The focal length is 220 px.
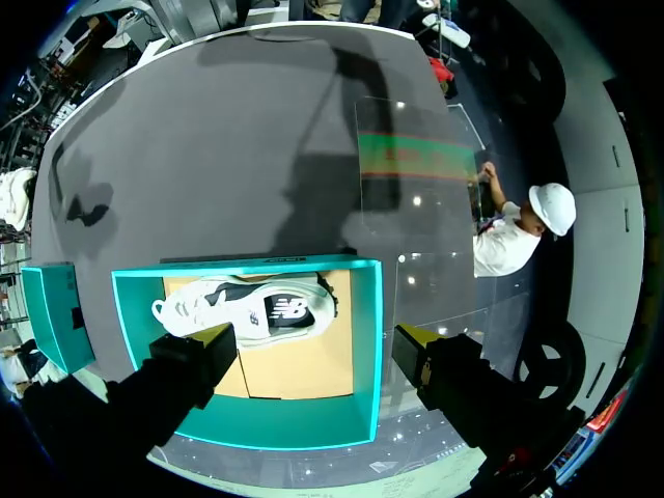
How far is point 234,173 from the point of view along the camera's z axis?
354mm

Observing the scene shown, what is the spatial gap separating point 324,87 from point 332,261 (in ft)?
1.209

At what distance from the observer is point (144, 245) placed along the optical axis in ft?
1.104

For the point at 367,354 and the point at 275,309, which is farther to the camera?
the point at 275,309

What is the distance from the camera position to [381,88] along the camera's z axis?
0.377 metres

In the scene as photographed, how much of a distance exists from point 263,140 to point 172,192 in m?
0.202

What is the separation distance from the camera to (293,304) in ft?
1.032

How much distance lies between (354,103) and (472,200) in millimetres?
330

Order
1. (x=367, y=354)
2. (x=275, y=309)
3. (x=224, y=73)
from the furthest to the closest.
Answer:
(x=224, y=73) → (x=275, y=309) → (x=367, y=354)

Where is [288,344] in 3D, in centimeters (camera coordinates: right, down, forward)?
(-6.4, 17.2, 36.3)

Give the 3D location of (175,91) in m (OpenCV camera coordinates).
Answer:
(-0.356, -0.375, 0.331)

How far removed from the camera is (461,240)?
0.400 m

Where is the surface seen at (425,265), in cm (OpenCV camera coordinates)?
(19.5, 3.2, 39.1)

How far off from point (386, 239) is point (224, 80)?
489 millimetres

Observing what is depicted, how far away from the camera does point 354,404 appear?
0.344 m

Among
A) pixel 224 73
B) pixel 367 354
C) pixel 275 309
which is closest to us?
pixel 367 354

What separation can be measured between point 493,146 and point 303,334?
6.711 ft

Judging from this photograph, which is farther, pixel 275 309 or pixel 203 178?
pixel 203 178

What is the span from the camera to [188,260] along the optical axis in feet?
1.142

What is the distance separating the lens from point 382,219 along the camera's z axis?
0.381m

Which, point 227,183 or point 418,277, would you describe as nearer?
point 227,183

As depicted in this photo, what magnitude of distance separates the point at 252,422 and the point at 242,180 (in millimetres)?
438

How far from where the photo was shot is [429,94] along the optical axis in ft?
1.275
